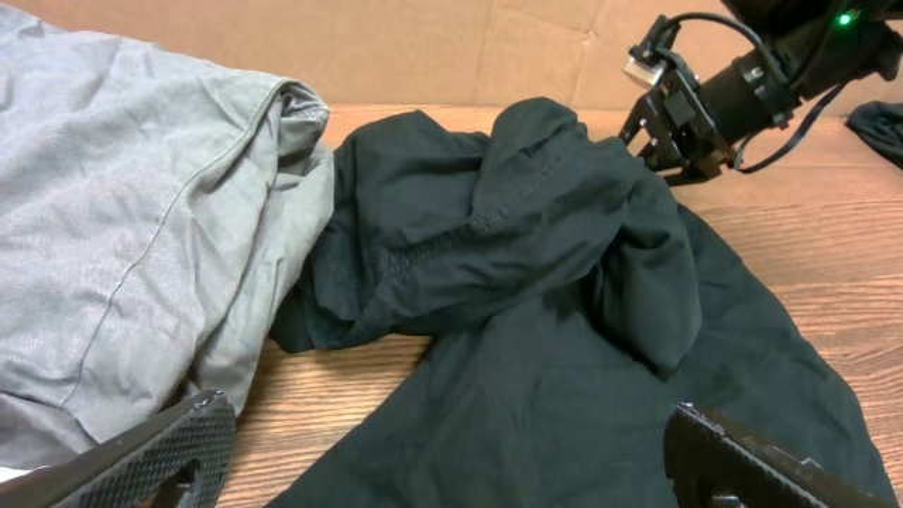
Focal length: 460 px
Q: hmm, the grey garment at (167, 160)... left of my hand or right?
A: left
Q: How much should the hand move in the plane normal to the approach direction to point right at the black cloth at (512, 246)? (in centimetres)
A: right 3.4; down 3.7
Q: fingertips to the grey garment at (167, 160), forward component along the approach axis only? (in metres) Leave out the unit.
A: 0.135
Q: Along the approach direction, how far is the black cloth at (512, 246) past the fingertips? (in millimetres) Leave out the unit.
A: 163
